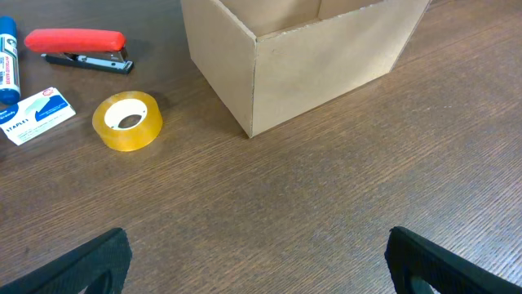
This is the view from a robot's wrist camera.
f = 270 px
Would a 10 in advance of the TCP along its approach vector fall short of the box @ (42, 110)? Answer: No.
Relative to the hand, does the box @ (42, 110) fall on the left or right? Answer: Left.
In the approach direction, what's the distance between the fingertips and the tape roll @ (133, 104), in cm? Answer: 16.6 cm.
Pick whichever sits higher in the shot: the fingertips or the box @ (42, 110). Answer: The box @ (42, 110).
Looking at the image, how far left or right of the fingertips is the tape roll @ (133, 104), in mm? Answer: 118 mm to the left.
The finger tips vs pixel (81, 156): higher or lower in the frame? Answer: Lower.
